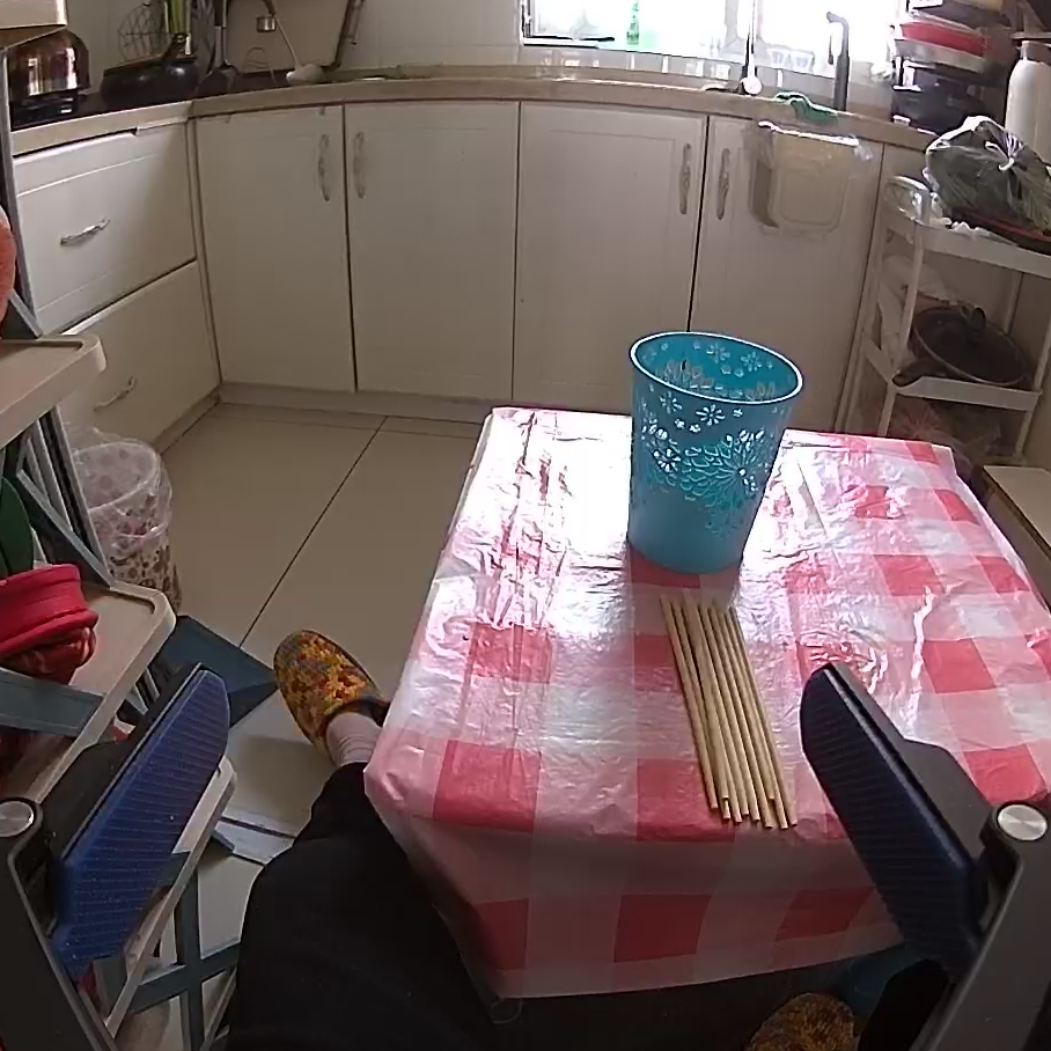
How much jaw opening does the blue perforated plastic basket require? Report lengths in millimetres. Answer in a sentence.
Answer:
It measures about 107mm.
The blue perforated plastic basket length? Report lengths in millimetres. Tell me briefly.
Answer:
About 194mm.
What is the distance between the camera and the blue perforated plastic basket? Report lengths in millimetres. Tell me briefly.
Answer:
Around 463mm.
